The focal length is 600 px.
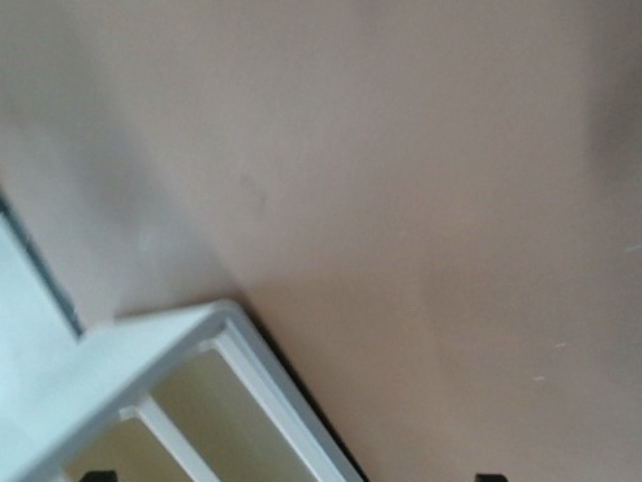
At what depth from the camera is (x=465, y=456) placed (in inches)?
13.10

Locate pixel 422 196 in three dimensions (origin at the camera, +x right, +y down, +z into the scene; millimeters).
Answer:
(41, -18, 245)

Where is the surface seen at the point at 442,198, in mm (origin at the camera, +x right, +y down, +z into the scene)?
(48, -17, 238)

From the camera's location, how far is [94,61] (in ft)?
1.23

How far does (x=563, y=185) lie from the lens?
0.20m

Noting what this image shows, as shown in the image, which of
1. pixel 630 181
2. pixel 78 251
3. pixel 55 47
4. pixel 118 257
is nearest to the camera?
pixel 630 181

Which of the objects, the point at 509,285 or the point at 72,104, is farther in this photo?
the point at 72,104

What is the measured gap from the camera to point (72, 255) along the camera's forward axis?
2.167 ft

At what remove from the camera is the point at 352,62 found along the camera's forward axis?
0.23 m

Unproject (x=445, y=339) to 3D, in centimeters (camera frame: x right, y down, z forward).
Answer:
(6.0, 4.8, 28.6)

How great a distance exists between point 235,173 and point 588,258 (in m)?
0.20

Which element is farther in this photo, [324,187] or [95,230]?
[95,230]

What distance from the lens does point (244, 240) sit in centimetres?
37.0

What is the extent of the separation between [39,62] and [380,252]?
0.983 feet

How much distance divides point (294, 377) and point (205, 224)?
0.426 feet

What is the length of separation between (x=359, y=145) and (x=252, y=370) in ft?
0.72

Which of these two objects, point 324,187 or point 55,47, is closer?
point 324,187

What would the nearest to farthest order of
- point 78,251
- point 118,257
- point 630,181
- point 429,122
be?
1. point 630,181
2. point 429,122
3. point 118,257
4. point 78,251

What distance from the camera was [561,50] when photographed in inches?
6.86

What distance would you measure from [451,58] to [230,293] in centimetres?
26.9

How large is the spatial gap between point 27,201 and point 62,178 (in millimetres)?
158

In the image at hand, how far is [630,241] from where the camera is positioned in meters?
0.19

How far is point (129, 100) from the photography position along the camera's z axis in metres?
0.37
